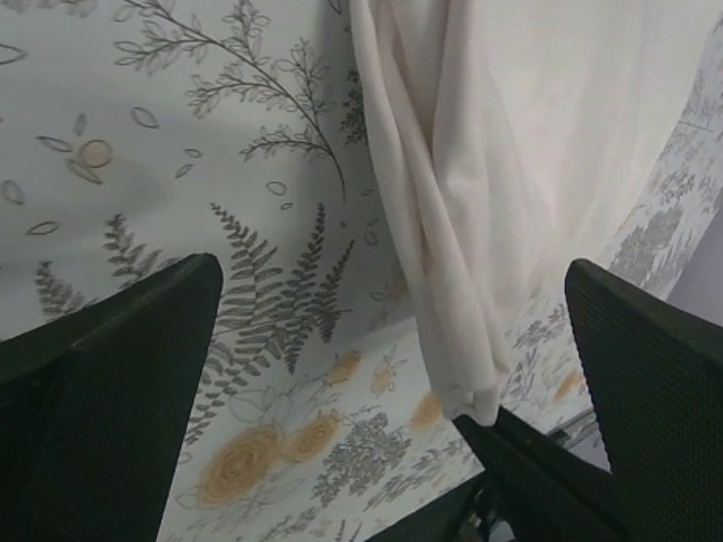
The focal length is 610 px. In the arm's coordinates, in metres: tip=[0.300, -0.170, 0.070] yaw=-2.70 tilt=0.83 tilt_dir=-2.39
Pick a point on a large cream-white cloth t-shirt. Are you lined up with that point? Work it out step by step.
Large cream-white cloth t-shirt: pixel (529, 50)
Going straight down, the gripper lands at: (250, 174)
Offset right in the image: about 0.099 m
Offset up in the image: about 0.016 m
Image right, in the arm's axes = (cos(yaw), sin(yaw)) = (cos(-2.70), sin(-2.70)) = (-0.904, -0.427)
Image up, in the arm's axes = (-sin(yaw), cos(yaw)) = (0.427, -0.904)
Move = offset right * image right + offset up * image up = 0.099 * (-0.904, -0.427) + 0.016 * (0.427, -0.904) = (-0.083, -0.057) m
Goal = tip + move = (0.300, -0.170) + (-0.083, -0.057) = (0.217, -0.227) m
Distance to move = sqrt((-0.083)^2 + (-0.057)^2) = 0.101 m
Lined up (within 0.02 m)? 0.101 >= 0.02, so no
